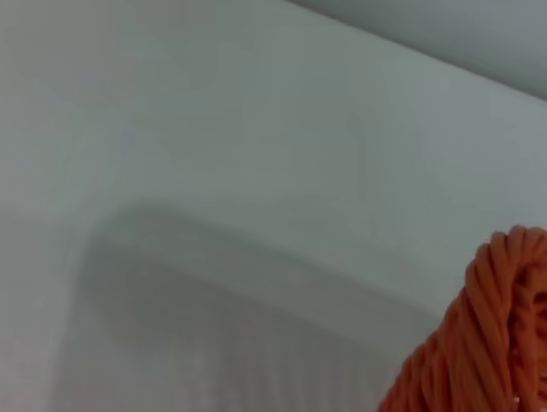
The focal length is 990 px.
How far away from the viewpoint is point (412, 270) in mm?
424

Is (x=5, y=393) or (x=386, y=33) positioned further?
(x=386, y=33)

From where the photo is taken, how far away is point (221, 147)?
1.262 feet

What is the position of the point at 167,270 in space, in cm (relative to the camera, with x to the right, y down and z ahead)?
(-3.7, 2.3, 34.5)

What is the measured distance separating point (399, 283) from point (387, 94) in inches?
3.85

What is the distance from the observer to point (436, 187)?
459 millimetres

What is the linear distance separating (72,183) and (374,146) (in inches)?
6.16

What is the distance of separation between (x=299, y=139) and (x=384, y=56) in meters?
0.086

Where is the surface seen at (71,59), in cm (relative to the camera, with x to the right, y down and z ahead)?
(-7.4, -5.3, 36.0)

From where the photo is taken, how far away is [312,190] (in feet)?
1.334

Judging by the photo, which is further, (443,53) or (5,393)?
(443,53)

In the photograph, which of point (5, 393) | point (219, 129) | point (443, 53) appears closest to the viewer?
point (5, 393)

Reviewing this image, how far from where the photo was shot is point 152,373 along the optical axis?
1.063 ft

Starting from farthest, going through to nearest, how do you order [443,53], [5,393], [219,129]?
[443,53]
[219,129]
[5,393]

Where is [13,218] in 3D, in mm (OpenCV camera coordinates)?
(-84, 4, 318)

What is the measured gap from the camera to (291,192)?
399 millimetres

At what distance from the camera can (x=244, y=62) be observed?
41.4 centimetres

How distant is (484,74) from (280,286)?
237mm

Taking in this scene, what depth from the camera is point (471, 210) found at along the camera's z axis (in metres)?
0.467

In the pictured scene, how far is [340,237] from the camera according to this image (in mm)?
405

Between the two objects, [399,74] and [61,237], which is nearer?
[61,237]

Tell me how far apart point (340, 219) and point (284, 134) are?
0.137 feet

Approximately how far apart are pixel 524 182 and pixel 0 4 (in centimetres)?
27.6
